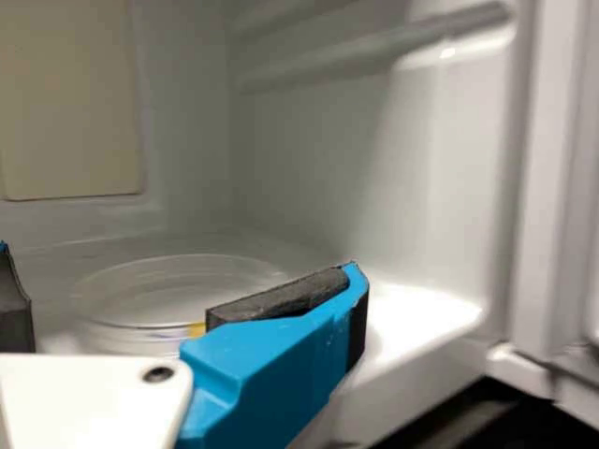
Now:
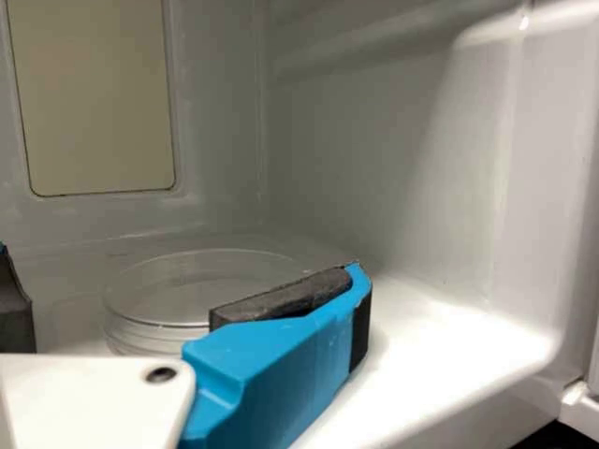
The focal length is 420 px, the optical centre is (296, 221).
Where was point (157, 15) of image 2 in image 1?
[123, 29]
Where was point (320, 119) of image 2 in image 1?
[279, 128]
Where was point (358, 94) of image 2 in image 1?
[314, 107]
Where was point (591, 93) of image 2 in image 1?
[498, 109]
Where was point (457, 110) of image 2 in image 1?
[397, 122]
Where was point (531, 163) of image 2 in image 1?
[455, 165]
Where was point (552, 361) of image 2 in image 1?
[478, 326]
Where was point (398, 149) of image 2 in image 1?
[349, 155]
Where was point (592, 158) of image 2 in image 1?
[501, 160]
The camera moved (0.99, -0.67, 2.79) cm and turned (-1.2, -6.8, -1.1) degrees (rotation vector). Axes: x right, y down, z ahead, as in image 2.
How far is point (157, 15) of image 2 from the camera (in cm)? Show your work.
Match in image 1: (123, 29)
Lens distortion: small
With the camera's turn undone = (123, 29) rotated by (1.2, 6.8, 1.1) degrees = (181, 23)
Disparity in x = 181 - 157 = 24 px
Pixels from centre = 181 - 296 = -115 px
Depth = (focal length * move right - pixels from centre * move ahead) / disparity = (420 * 0.99 - (-115) * 2.79) / 24 = (415.8 - (-320.85)) / 24 = 736.65 / 24 = 30.7 cm
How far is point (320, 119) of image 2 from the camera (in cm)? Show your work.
Match in image 1: (279, 128)
Lens distortion: small
With the camera's turn undone = (279, 128) rotated by (1.2, 6.8, 1.1) degrees = (331, 119)
Disparity in x = 331 - 320 = 11 px
Pixels from centre = 331 - 296 = 35 px
Depth = (focal length * move right - pixels from centre * move ahead) / disparity = (420 * 0.99 - 35 * 2.79) / 11 = (415.8 - 97.65) / 11 = 318.15 / 11 = 28.9 cm
